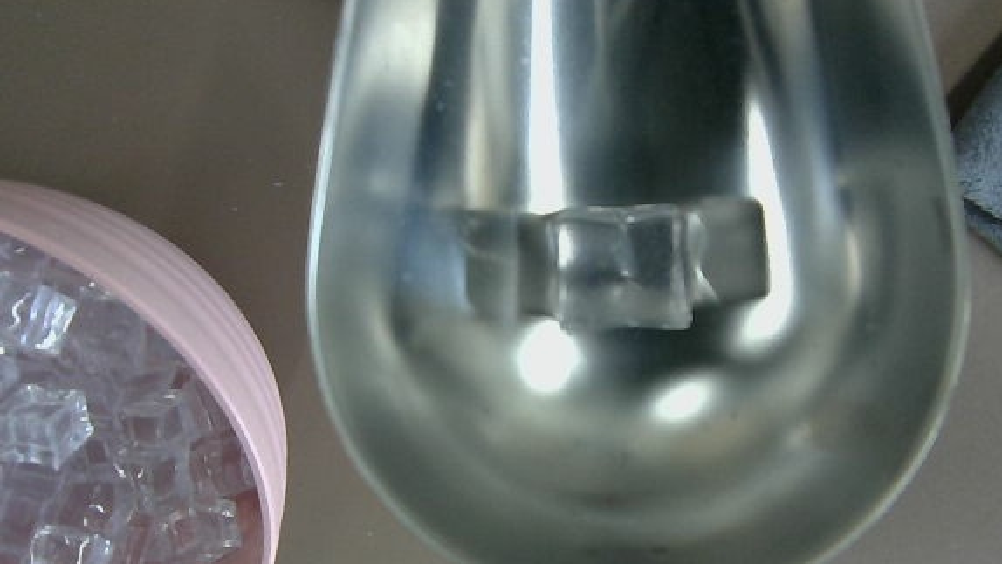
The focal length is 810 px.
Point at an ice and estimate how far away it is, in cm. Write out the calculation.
Position in the image: (44, 423)
Opposite edges: (40, 463), (50, 390)
Apparent span = √((50 - 40)² + (463 - 390)²) = 74 px
True span ≈ 2.7 cm
Depth = focal length × true span / apparent span = 810 × 2.7 / 74 = 29.6 cm
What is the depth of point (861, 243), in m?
0.137
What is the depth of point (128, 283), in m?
0.222
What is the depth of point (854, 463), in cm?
13.6
